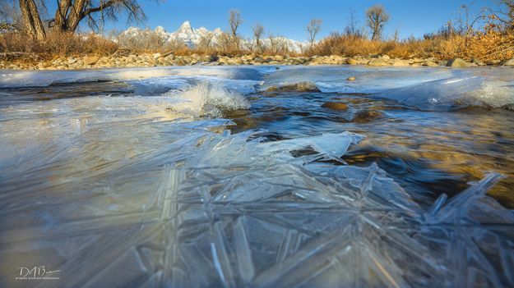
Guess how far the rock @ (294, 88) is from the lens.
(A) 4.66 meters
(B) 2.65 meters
(B) 2.65 meters
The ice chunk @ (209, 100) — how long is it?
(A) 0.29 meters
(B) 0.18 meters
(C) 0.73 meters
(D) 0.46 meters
(D) 0.46 meters
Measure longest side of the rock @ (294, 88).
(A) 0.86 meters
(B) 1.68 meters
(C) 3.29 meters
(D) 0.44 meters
(D) 0.44 meters
